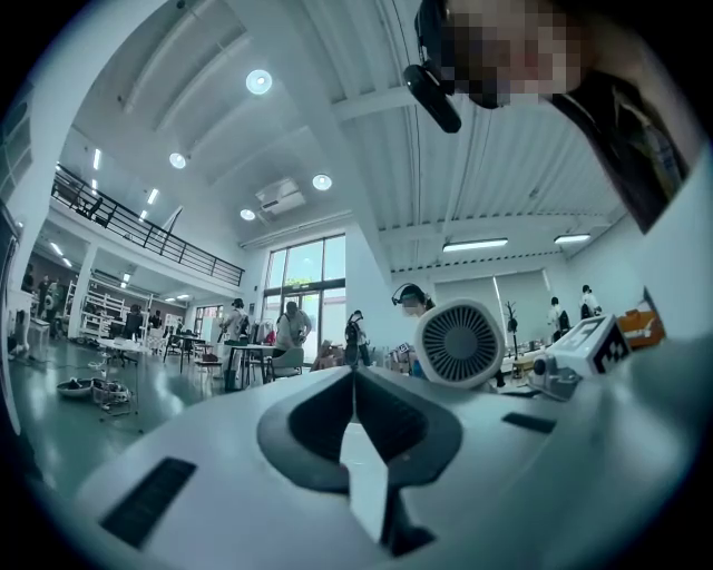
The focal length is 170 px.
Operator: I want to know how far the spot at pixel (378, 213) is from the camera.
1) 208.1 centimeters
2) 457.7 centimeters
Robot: 1) 208.1 centimeters
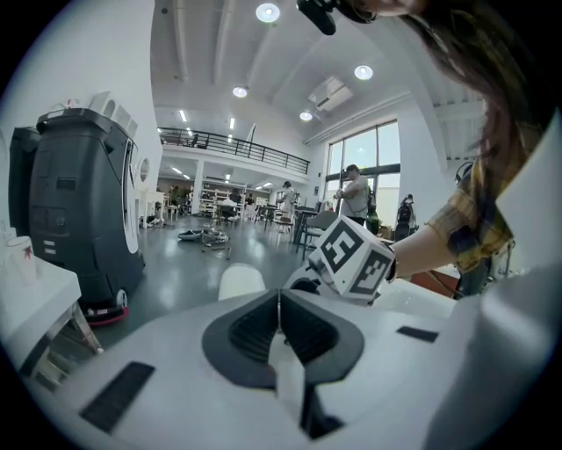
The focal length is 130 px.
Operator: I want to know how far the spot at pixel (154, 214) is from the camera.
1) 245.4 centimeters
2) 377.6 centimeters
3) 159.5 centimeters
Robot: 1) 245.4 centimeters
